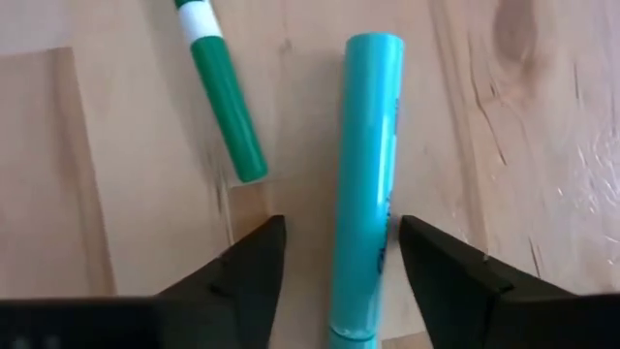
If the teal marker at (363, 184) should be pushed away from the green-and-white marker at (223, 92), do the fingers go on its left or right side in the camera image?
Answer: left
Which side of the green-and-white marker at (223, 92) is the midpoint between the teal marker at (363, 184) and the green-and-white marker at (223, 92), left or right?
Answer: right
